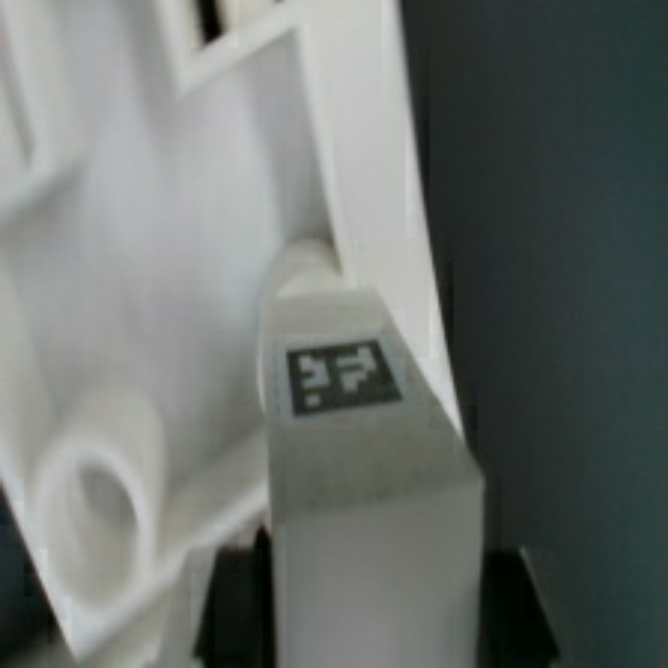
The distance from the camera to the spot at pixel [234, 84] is 0.14 m.
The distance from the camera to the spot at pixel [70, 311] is 0.15 m.
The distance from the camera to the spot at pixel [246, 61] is 0.14 m.
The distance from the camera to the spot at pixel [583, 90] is 0.16 m.
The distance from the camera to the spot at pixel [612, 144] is 0.16 m.
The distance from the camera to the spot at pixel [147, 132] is 0.14 m.
